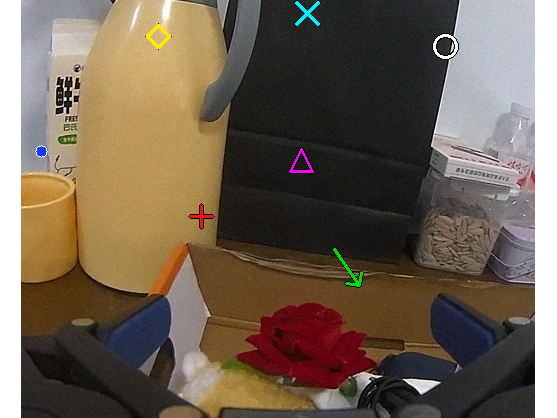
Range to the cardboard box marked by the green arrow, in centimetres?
31.1
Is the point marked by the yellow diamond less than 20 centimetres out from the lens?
no
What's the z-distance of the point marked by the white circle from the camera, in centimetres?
39.3
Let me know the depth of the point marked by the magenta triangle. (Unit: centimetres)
45.4
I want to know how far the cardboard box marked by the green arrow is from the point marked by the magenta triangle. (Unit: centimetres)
18.7
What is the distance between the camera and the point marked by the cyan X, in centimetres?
40.9
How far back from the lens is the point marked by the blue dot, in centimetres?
58.0
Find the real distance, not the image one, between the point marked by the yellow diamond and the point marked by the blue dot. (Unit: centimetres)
41.7
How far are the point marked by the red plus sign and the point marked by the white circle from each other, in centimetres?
31.1
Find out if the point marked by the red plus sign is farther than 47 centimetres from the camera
no
